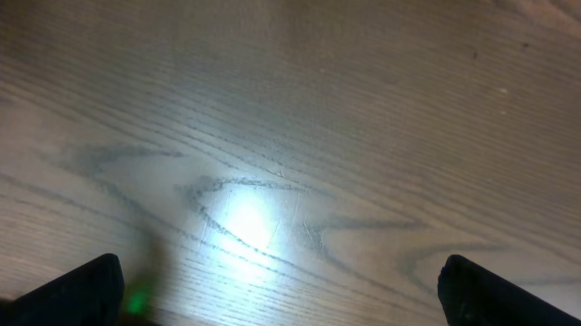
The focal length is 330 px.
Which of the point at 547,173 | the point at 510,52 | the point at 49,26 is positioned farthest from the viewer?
the point at 547,173

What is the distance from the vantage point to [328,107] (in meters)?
0.263

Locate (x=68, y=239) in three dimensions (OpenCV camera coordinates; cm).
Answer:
(-20.1, 6.9, 29.2)

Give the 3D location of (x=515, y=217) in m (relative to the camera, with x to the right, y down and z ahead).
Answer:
(0.202, 0.049, 0.304)

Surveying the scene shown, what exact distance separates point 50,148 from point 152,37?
127mm

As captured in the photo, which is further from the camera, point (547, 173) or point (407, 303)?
point (407, 303)

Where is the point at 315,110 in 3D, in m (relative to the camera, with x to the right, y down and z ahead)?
(0.020, -0.041, 0.263)

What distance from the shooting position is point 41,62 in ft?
0.789

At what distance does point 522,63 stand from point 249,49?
21.1 centimetres

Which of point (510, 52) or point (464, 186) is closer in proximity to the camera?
point (510, 52)

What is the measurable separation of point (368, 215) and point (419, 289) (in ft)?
0.328

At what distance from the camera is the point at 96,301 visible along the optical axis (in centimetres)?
8.2

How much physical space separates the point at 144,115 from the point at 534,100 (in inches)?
12.24

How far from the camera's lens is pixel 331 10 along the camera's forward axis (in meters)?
0.239

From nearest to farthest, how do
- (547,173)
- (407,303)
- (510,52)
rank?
(510,52) → (547,173) → (407,303)

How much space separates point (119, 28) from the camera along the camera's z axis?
0.773 feet

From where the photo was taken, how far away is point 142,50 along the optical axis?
0.241m

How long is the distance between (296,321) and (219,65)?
25.4 centimetres

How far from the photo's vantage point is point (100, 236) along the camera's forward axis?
29.2 centimetres

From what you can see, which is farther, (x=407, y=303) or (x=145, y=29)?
(x=407, y=303)

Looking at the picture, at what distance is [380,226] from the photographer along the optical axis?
0.989 ft

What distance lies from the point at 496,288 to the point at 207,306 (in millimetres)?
302

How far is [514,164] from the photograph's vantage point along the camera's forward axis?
0.287 meters
